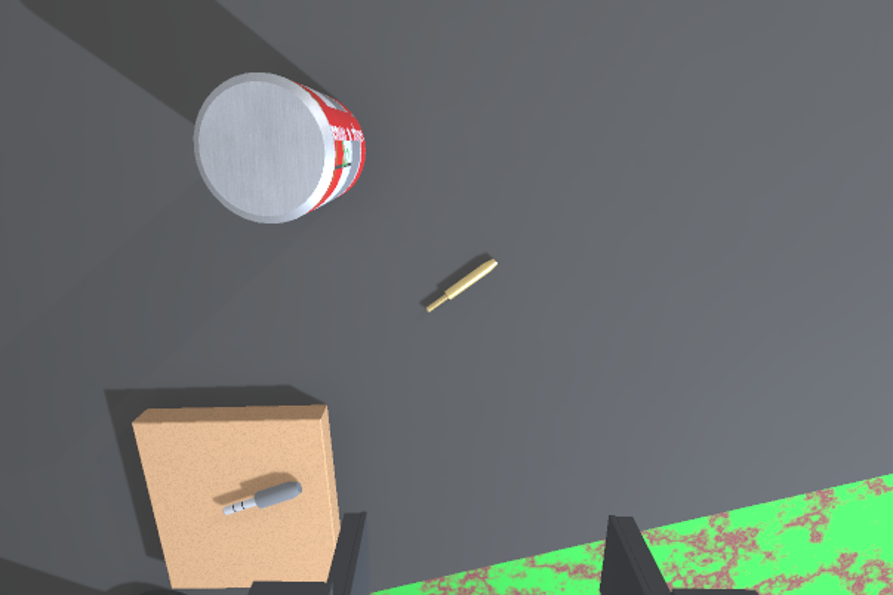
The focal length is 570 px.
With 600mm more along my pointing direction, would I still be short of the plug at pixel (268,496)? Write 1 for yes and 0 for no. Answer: 0
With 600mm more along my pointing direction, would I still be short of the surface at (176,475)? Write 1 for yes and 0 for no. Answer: 0
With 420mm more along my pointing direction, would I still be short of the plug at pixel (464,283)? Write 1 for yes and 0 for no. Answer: 0
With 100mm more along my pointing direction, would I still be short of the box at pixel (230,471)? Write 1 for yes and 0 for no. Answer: 1
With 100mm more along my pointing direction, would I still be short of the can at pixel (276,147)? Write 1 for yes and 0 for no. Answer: 1
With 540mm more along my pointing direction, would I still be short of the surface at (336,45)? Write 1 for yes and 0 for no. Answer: 0
